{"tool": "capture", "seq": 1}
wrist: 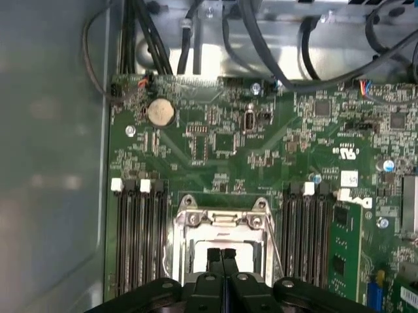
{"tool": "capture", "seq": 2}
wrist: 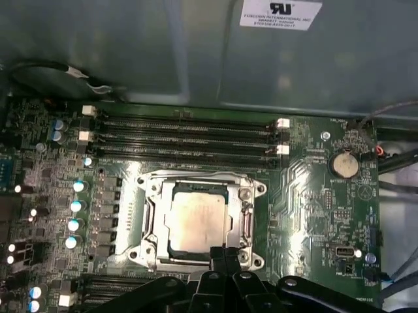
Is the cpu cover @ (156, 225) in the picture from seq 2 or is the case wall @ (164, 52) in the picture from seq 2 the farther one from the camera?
Farther: the cpu cover
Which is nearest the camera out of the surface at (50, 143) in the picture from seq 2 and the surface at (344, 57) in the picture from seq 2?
The surface at (344, 57) in the picture from seq 2, it seems.
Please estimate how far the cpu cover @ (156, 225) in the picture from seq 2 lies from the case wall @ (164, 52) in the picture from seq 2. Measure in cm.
They're about 12.0 cm apart.
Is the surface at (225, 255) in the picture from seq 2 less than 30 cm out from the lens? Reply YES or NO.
YES
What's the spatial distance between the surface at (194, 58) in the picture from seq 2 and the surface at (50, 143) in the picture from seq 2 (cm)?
Somewhere around 14.1 cm.
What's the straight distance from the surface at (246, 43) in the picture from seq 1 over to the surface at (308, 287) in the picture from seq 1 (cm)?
Somewhere around 18.2 cm.
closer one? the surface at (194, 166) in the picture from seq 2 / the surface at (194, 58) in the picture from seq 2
Pretty sure it's the surface at (194, 58) in the picture from seq 2.
